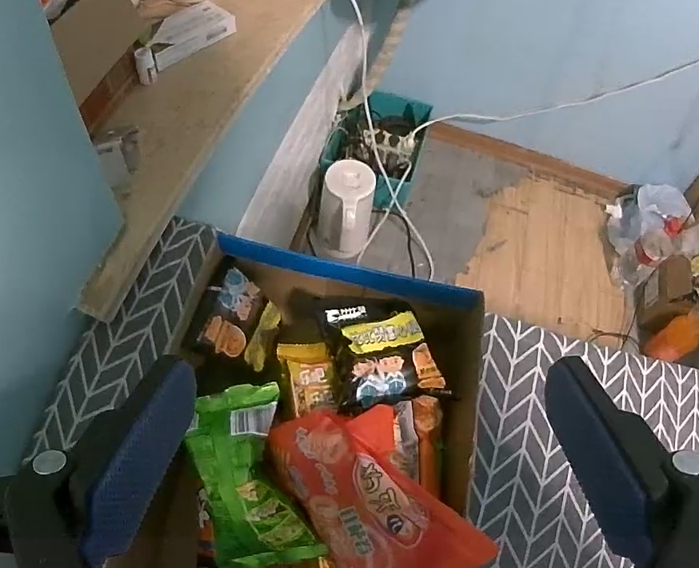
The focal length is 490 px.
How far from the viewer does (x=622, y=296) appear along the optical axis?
52.46 inches

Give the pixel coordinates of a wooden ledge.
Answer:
(203, 87)

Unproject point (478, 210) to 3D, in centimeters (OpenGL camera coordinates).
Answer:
(39.1, 21.8, -143.9)

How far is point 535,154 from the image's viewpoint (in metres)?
1.484

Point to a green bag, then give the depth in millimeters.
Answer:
(243, 479), 292 millimeters

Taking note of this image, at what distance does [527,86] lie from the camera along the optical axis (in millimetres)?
1283

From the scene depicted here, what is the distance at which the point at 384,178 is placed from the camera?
1.311 meters

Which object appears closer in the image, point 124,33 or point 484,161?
point 124,33

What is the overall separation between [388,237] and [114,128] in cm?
92.6

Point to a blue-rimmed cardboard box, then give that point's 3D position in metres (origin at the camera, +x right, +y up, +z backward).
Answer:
(455,307), at (0.087, -0.020, -0.400)

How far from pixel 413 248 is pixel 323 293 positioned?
3.131 feet

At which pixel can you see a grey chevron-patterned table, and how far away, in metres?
(538,514), 0.401 metres

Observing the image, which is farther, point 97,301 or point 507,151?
point 507,151

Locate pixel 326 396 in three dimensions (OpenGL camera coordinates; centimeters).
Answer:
(-1.7, -8.2, -35.3)

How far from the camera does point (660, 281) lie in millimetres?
1196

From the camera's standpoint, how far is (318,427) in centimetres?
31.7

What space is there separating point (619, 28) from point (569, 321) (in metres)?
0.822

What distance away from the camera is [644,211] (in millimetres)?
1316

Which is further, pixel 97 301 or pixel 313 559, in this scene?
pixel 97 301

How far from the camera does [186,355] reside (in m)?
0.366

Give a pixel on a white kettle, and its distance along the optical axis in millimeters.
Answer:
(343, 207), 1101 millimeters

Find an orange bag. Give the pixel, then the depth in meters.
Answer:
(371, 503), 0.290 meters

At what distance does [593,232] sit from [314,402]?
54.29 inches
